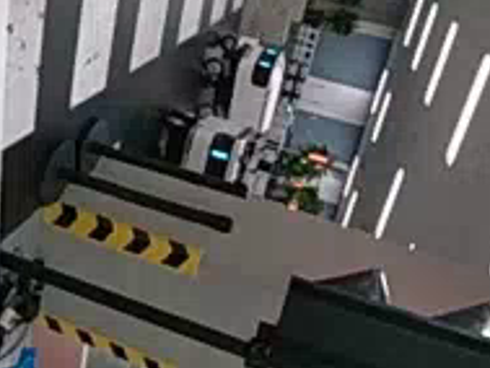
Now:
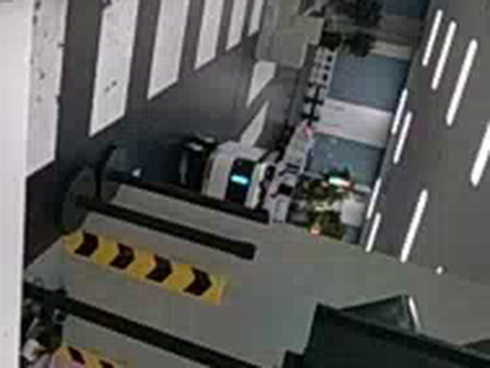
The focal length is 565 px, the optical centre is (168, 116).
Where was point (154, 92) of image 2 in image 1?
[135, 65]
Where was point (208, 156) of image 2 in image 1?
[188, 131]
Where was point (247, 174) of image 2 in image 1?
[227, 150]
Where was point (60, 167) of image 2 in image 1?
[40, 138]
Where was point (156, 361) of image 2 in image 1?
[133, 330]
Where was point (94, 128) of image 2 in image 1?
[75, 100]
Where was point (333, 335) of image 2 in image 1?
[305, 307]
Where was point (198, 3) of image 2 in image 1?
out of view
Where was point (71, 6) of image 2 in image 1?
out of view
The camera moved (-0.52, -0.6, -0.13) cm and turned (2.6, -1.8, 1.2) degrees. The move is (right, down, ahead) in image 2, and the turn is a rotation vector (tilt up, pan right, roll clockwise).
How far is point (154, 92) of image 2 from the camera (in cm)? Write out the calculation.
Same point in image 1: (135, 65)
Lens distortion: small
With the camera's turn undone = (135, 65) rotated by (-2.6, 1.8, -1.2) degrees = (152, 91)
Shift in x = 152 - 154 = -2 px, too small to triangulate
Estimated depth ≈ 345.9 cm
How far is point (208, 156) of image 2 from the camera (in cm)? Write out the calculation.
Same point in image 1: (188, 131)
Lens distortion: small
With the camera's turn undone = (188, 131) rotated by (-2.6, 1.8, -1.2) degrees = (206, 156)
Shift in x = 206 - 208 = -2 px, too small to triangulate
Estimated depth ≈ 433.3 cm
